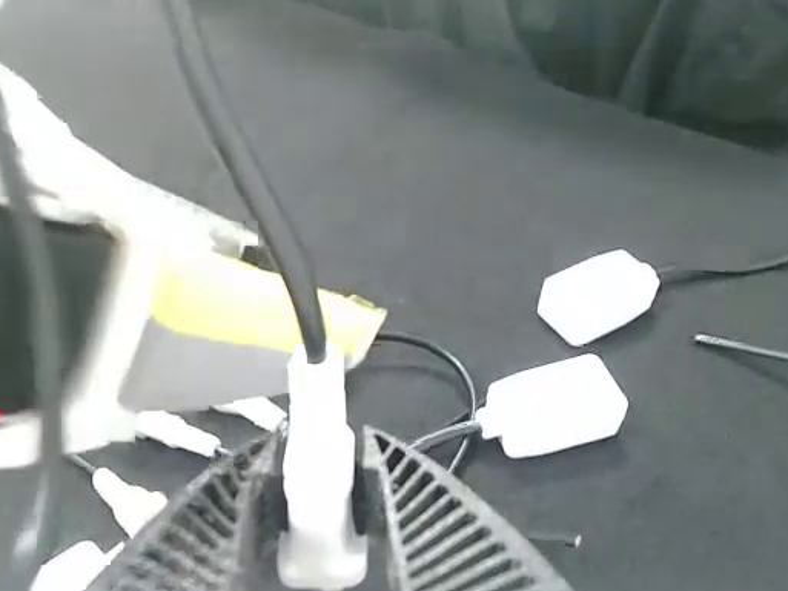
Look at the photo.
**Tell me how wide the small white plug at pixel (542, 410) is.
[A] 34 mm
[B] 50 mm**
A

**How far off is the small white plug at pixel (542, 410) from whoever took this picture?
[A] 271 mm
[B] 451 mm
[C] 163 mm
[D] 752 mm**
A

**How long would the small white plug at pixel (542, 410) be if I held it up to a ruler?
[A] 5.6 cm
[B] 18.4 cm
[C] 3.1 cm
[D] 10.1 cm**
A

